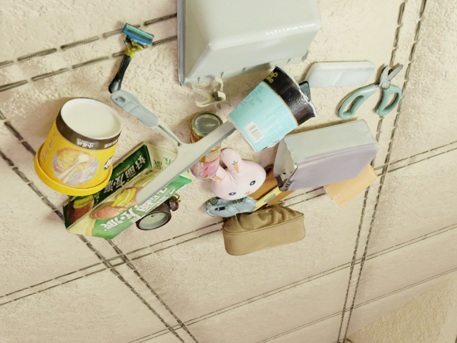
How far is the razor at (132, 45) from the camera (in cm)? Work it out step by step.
Edges: (140, 29), (110, 93)
Physical size across the view: about 10.3 cm
Size in pixels = sqrt((140 - 110)^2 + (93 - 29)^2) = 71 px
Focal length: about 540 px
Distance from the camera = focal length * physical size / size in pixels = 540 * 10.3 / 71 = 78.3 cm
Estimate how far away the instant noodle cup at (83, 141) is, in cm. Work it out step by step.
Edges: (103, 102), (59, 192)
Physical size across the view: about 15.6 cm
Size in pixels = sqrt((103 - 59)^2 + (192 - 102)^2) = 100 px
Distance from the camera = focal length * physical size / size in pixels = 540 * 15.6 / 100 = 84.2 cm
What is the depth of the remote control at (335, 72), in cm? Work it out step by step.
Edges: (305, 75), (373, 73)
Physical size across the view: about 12.5 cm
Size in pixels = sqrt((373 - 305)^2 + (75 - 73)^2) = 68 px
Distance from the camera = focal length * physical size / size in pixels = 540 * 12.5 / 68 = 99.3 cm
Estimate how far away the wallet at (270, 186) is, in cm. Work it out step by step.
Edges: (249, 195), (293, 191)
Physical size across the view: about 10.3 cm
Size in pixels = sqrt((293 - 249)^2 + (195 - 191)^2) = 44 px
Distance from the camera = focal length * physical size / size in pixels = 540 * 10.3 / 44 = 126.4 cm
